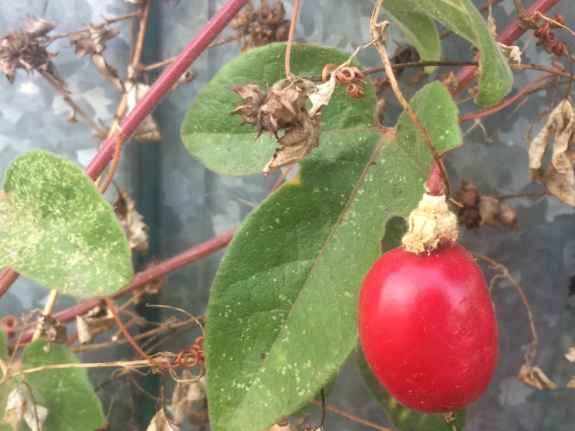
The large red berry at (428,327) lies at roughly 16.1 cm from the camera.
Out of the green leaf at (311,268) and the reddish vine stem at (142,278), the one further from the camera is the reddish vine stem.
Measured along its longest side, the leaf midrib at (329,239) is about 6.9 cm.
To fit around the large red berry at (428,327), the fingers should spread 2.7 cm.
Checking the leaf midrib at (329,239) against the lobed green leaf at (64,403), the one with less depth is the leaf midrib.
